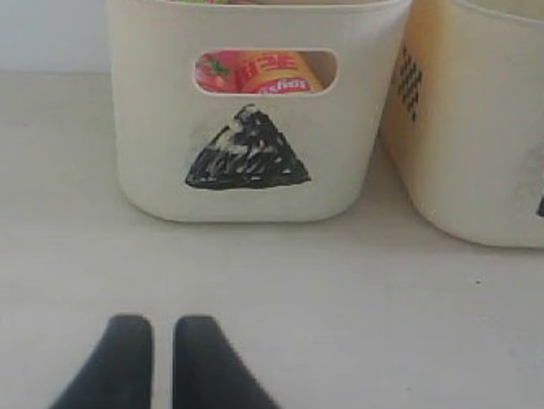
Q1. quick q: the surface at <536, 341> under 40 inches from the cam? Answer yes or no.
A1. yes

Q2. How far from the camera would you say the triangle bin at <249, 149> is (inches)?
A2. 17.9

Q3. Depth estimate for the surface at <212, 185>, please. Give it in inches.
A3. 18.4

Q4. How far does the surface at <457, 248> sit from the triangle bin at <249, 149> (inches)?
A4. 5.7

